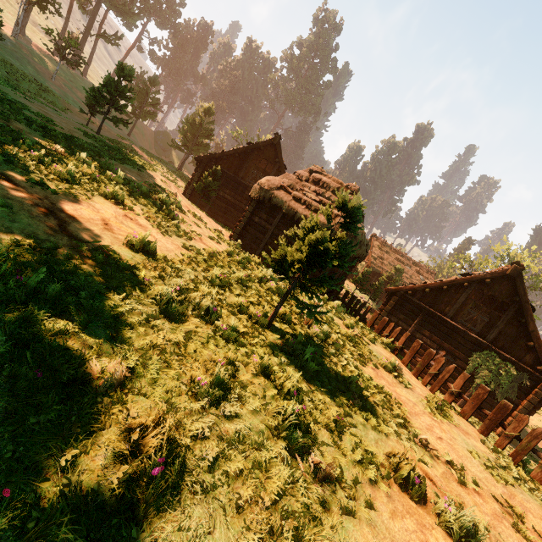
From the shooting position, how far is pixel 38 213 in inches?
204

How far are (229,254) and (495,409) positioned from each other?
395 inches

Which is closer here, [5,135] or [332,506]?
[332,506]

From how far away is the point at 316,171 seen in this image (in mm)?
16078

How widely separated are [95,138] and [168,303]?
647 inches

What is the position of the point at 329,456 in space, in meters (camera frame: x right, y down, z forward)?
(0.81, 2.56, 3.75)

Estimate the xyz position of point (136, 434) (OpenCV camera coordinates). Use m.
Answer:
(-1.19, 1.44, 2.39)

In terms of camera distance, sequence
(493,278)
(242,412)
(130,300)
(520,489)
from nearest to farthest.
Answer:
(242,412) < (130,300) < (520,489) < (493,278)

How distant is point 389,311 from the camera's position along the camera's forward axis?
16.8 meters

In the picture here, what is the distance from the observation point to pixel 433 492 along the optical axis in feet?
13.9

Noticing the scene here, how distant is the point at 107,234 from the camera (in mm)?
6148

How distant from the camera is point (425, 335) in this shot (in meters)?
15.9

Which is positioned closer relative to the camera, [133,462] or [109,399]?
[133,462]

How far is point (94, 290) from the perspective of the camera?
4.12 metres

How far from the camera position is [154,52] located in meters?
56.0

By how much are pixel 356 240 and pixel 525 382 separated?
10946 millimetres

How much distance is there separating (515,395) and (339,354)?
12804 millimetres

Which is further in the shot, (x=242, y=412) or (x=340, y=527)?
(x=242, y=412)

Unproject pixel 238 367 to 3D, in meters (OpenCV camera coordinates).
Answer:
(-0.53, 1.58, 4.43)

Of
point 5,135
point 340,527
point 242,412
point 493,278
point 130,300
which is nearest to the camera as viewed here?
point 340,527

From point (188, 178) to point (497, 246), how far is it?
45748 mm

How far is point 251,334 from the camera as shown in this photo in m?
5.58

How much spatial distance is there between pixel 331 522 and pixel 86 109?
4441 centimetres
